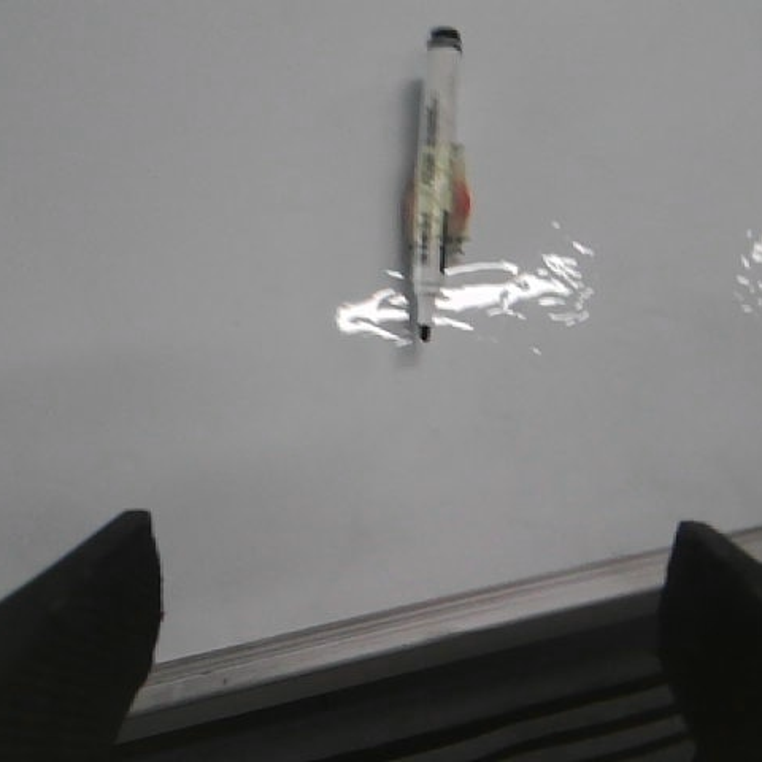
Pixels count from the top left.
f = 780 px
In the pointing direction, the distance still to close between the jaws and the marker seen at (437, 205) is 0.238 m.
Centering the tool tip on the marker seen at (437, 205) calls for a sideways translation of 0.013 m right.
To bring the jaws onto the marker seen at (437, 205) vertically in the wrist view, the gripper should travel 0.012 m up.
